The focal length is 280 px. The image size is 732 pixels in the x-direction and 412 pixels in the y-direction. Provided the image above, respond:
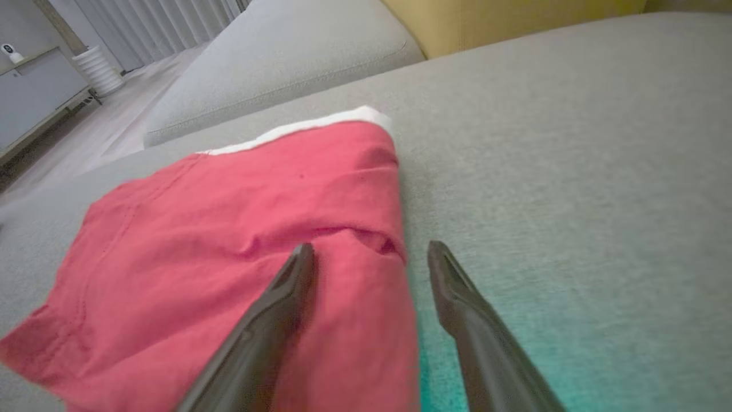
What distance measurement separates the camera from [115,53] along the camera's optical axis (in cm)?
293.5

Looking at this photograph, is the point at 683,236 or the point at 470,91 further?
the point at 470,91

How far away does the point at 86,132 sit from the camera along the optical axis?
6.163 feet

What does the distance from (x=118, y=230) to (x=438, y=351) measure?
0.506ft

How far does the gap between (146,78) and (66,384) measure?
343.3cm

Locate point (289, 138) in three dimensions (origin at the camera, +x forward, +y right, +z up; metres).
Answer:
(0.160, -0.044, 0.052)

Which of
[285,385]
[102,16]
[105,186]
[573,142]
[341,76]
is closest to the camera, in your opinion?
[285,385]

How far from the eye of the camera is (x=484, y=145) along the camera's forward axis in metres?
0.169

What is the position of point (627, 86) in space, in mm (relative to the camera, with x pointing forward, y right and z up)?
(181, 175, 96)

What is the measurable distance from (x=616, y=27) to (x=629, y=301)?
0.335 metres

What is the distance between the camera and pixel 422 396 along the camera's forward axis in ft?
0.314

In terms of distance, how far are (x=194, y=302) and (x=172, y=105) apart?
566 millimetres

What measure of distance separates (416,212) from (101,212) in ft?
0.531

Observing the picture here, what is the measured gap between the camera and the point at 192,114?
0.491 m

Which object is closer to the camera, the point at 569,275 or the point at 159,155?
the point at 569,275

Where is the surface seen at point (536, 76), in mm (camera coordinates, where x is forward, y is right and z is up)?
(213, 131, 118)

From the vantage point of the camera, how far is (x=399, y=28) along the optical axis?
523 mm

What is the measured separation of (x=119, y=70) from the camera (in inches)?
119.59

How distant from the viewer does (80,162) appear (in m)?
1.501

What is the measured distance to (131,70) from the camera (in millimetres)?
3080

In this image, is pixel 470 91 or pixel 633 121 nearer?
pixel 633 121

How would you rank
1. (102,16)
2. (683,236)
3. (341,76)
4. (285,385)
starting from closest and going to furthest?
1. (285,385)
2. (683,236)
3. (341,76)
4. (102,16)

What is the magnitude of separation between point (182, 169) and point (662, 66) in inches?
13.28
